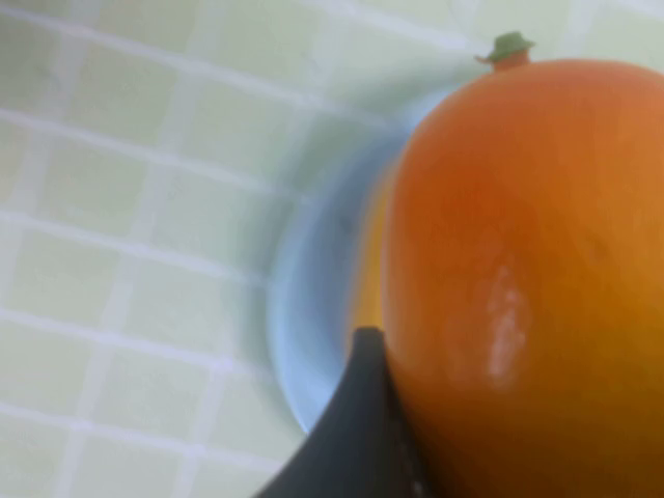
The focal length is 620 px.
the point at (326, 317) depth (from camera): 26 cm
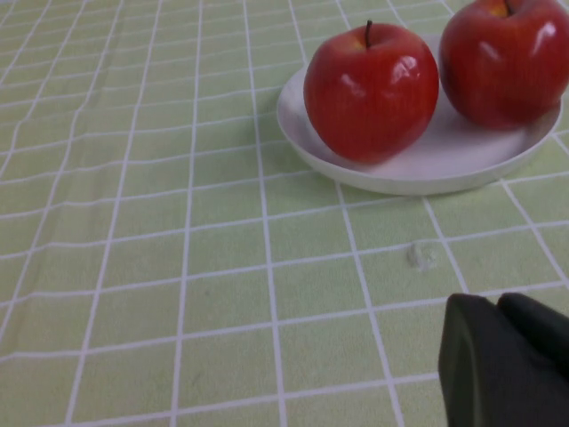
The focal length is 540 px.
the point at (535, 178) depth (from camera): 33 cm
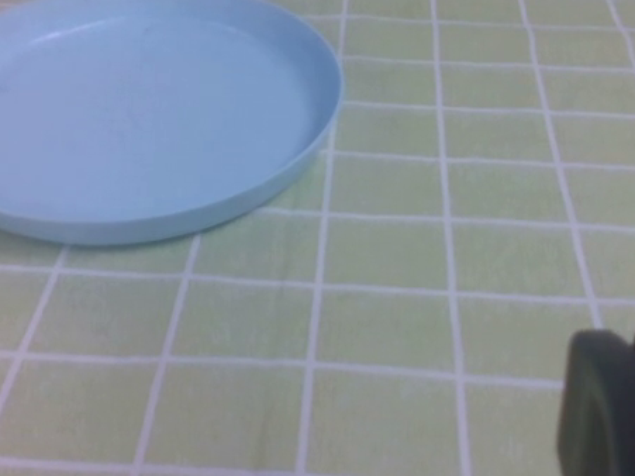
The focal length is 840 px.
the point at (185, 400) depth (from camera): 27 cm
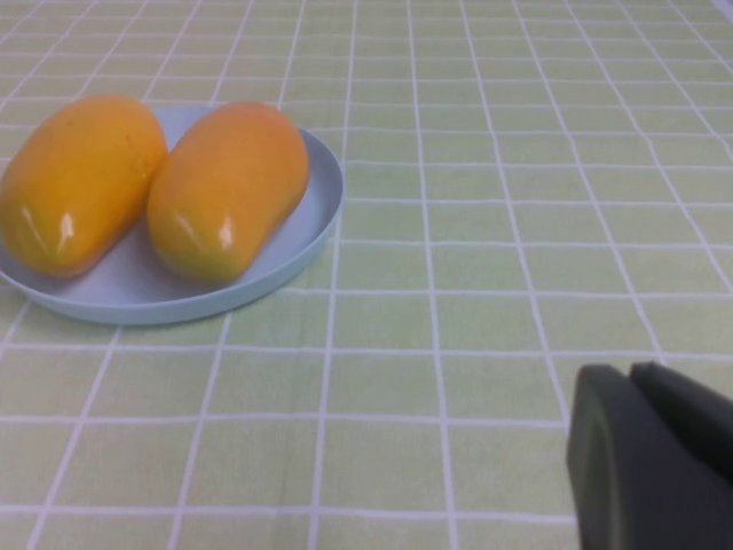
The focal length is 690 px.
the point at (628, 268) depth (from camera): 35 cm
